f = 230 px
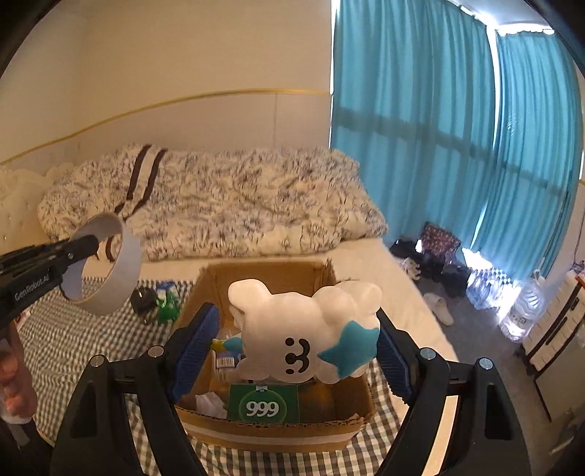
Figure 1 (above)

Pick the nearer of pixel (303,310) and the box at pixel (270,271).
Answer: Pixel (303,310), by the look of it.
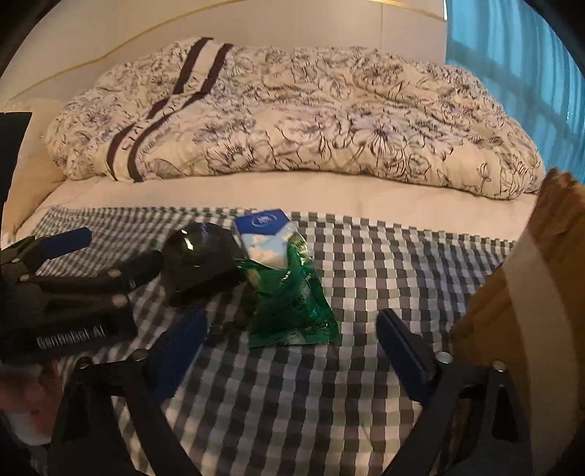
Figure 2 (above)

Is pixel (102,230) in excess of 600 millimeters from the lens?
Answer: No.
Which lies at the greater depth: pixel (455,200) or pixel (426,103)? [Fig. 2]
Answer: Pixel (426,103), it's more distant.
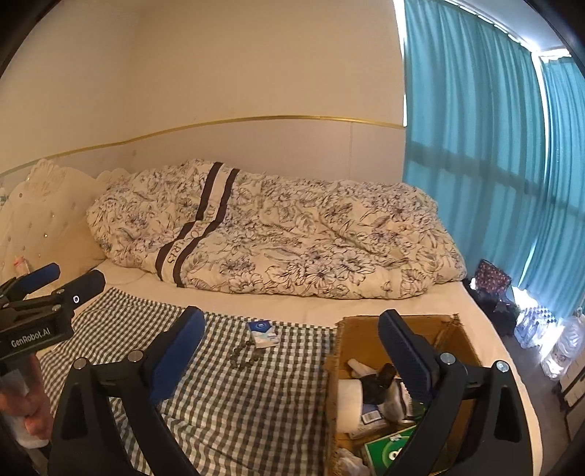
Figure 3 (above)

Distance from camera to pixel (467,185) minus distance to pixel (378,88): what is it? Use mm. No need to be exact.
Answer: That's about 169 millimeters.
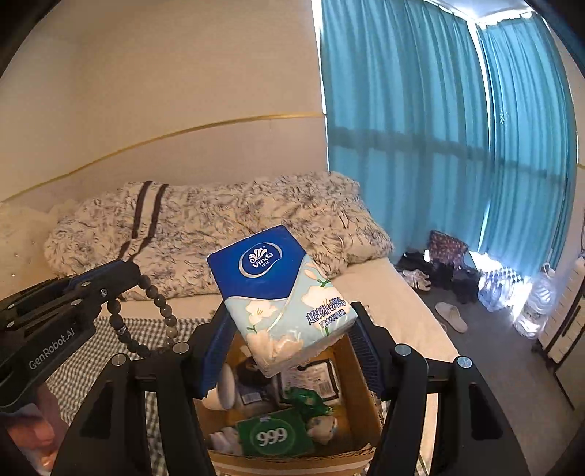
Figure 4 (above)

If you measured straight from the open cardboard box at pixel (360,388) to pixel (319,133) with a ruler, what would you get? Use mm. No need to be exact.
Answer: roughly 1310 millimeters
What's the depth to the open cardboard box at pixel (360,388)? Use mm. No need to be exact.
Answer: Roughly 245 millimeters.
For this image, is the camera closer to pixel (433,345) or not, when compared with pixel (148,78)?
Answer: Yes.
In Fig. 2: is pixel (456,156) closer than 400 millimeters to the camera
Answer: Yes.
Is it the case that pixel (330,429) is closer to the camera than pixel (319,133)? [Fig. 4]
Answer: Yes.
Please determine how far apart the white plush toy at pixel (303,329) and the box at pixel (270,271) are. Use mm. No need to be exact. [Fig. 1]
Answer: roughly 310 millimeters
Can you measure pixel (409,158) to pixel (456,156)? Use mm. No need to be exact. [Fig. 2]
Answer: About 87 millimeters.
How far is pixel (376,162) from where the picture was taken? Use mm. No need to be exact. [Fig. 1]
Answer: It's about 1397 millimeters away.
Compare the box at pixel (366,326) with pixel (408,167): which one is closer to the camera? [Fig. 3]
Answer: That's the box at pixel (366,326).
